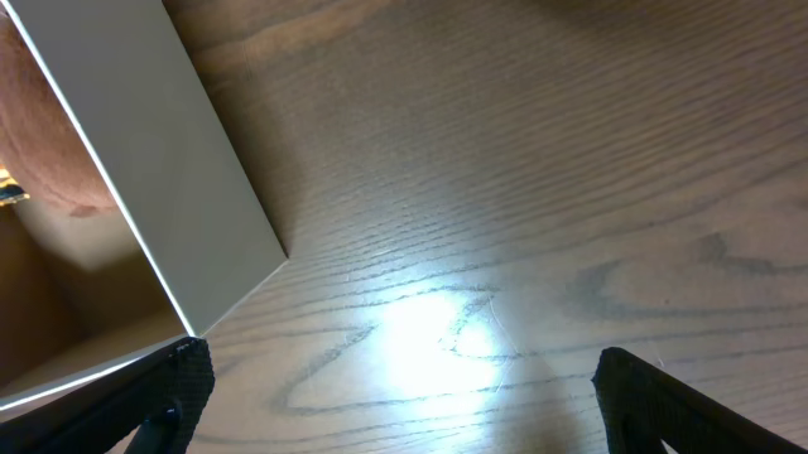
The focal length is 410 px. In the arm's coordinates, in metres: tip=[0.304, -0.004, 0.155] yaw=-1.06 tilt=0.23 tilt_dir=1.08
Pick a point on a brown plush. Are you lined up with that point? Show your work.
Brown plush: pixel (46, 159)
Where the gripper would land: (435, 218)
Offset right in the image ≈ -0.183 m
Offset up in the image ≈ 0.040 m
Image right, in the arm's axes = (cos(yaw), sin(yaw)) = (cos(-1.06), sin(-1.06)) = (0.489, -0.872)
Image up, in the arm's axes = (-sin(yaw), cos(yaw)) = (0.872, 0.489)
Move = offset right · image right + offset up · image up = -0.183 · (0.489, -0.872) + 0.040 · (0.872, 0.489) = (-0.055, 0.179) m
Goal = tip + move = (0.304, -0.004) + (-0.055, 0.179) = (0.249, 0.175) m
Distance to move = √((-0.055)² + 0.179²) = 0.187 m
Lined up (within 0.02 m)? 0.187 ≥ 0.02, so no
